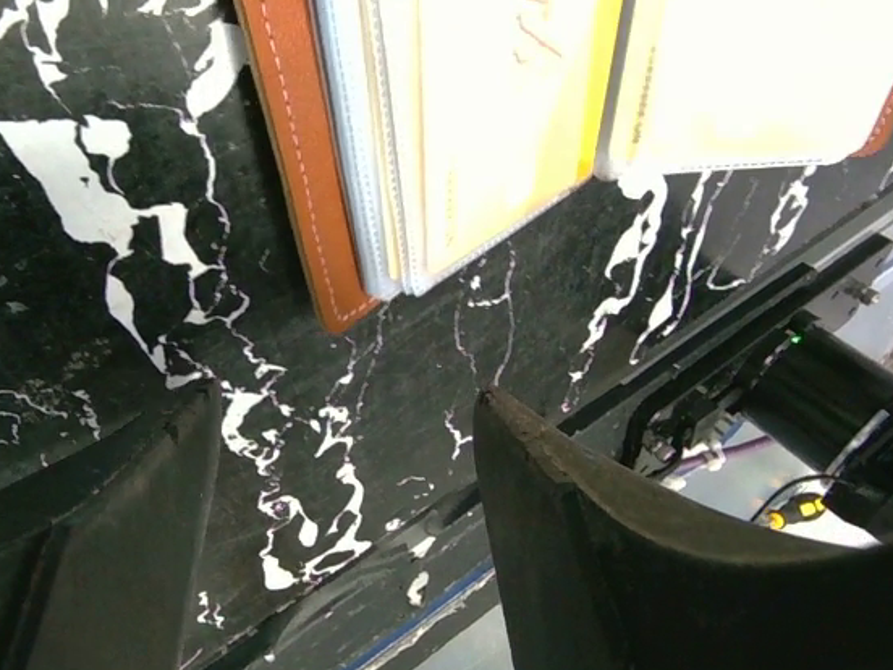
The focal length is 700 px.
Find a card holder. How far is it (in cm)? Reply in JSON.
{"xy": [279, 42], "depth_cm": 11.1}
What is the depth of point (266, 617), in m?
0.24
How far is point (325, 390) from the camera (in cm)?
18.4
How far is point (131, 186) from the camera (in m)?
0.12
